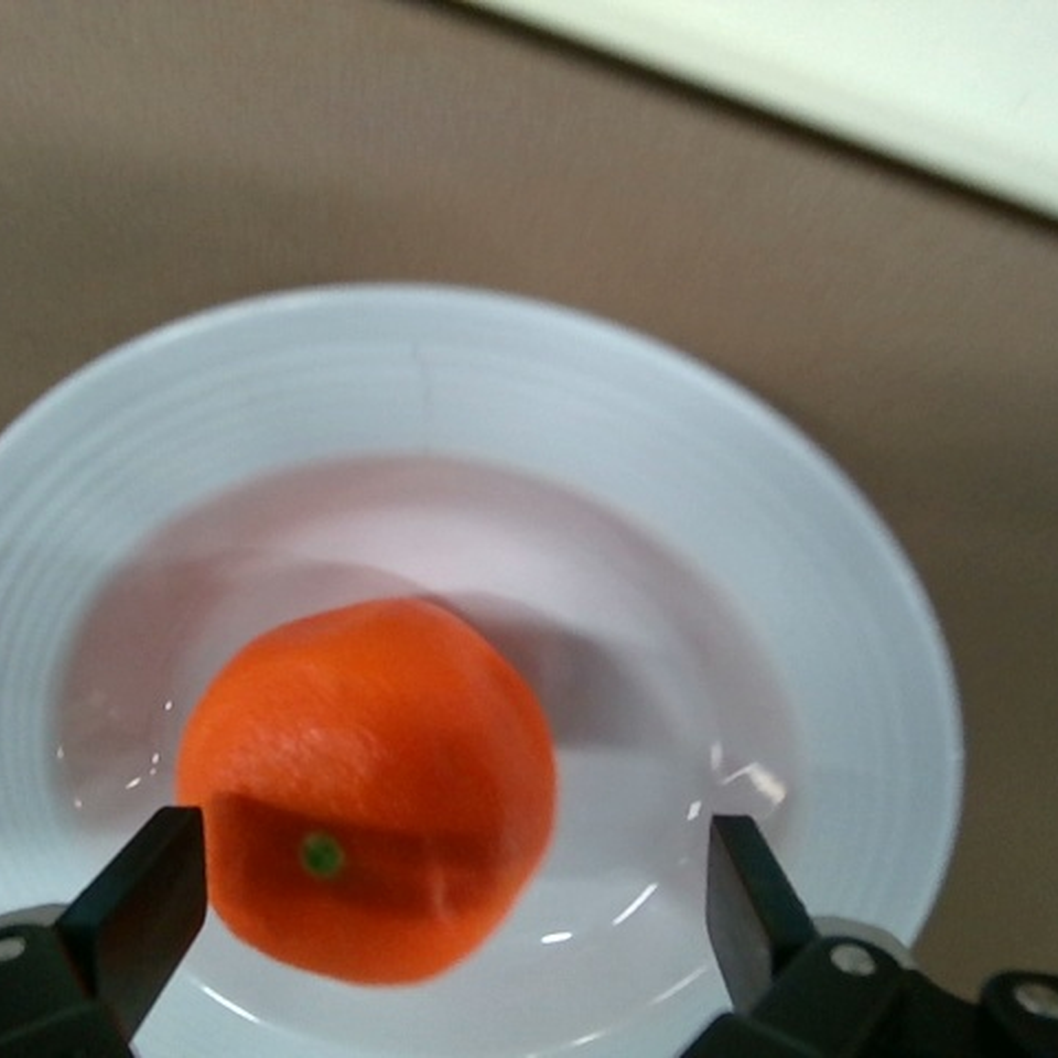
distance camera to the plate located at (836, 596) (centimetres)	16
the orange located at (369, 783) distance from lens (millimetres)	141
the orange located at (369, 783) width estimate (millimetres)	66
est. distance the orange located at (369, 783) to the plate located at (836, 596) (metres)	0.09
